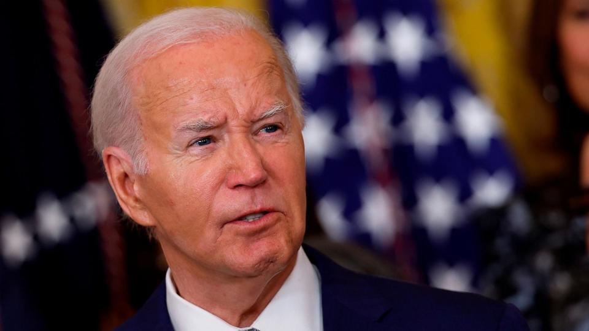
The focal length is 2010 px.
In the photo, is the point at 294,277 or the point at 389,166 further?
the point at 389,166

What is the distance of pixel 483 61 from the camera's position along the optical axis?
8.56m

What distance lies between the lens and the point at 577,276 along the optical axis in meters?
7.30

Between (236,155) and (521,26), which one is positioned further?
(521,26)

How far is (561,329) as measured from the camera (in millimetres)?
7113

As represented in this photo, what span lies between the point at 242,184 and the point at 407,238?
414 centimetres

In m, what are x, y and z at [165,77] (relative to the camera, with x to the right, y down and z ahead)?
(-0.30, -0.20, 4.62)

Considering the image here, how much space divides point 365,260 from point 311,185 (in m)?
1.84

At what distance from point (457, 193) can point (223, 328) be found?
3874mm

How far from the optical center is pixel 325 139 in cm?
862

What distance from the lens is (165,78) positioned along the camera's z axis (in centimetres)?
462

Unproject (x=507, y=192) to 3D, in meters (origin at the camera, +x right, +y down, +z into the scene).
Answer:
(0.90, 0.11, 8.48)

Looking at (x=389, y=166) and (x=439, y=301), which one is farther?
(x=389, y=166)

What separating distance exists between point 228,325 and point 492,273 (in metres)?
3.24

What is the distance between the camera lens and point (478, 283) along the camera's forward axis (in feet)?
27.8

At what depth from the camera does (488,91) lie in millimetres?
8562

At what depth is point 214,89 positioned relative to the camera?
4570 mm

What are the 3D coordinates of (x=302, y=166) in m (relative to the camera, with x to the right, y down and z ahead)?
(0.02, 0.00, 4.79)

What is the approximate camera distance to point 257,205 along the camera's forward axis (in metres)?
4.50

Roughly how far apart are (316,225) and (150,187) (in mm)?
3265

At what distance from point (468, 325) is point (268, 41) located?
846 millimetres
